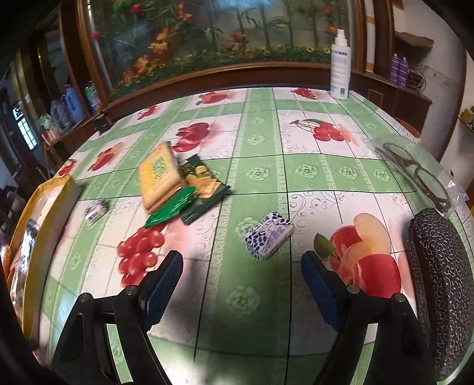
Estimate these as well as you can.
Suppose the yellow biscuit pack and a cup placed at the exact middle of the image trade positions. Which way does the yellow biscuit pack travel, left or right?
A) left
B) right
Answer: B) right
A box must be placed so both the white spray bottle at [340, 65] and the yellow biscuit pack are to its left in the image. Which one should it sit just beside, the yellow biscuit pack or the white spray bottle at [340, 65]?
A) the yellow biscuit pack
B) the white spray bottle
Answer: B) the white spray bottle
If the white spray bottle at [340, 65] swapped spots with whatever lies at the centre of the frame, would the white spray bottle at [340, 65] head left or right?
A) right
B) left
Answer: B) left
